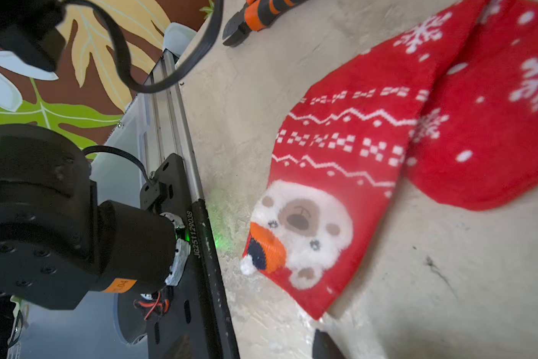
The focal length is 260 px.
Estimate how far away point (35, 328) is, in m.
0.433
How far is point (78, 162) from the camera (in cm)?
15.2
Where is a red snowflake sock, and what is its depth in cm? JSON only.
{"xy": [481, 99], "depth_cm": 10.9}
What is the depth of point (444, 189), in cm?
11.4
